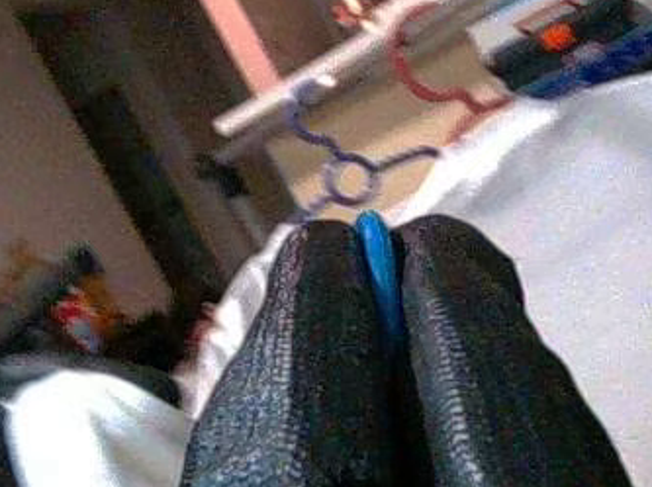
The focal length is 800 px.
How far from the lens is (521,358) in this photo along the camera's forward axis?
0.225 feet

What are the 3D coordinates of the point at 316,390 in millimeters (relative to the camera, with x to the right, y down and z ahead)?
(-1, 12, 65)

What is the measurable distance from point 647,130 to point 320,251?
1.590ft

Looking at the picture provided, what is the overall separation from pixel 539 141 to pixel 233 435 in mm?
490

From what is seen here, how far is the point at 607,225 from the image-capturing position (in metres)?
0.53

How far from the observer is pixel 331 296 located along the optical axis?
0.249ft

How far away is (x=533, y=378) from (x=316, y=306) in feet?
0.07

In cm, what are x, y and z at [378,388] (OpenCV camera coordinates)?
(0.4, 1.2, 6.9)

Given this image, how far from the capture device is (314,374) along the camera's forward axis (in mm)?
66

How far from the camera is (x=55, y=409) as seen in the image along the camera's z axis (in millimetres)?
164

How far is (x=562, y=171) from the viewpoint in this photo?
52.7cm

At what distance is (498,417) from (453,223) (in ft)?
0.11

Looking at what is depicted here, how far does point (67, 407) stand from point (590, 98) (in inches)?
17.25

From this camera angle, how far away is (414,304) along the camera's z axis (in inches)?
3.07

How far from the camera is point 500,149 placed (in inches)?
20.83

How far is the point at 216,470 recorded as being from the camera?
64mm

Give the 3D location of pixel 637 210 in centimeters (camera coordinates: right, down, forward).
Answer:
(20.7, -2.3, 52.6)
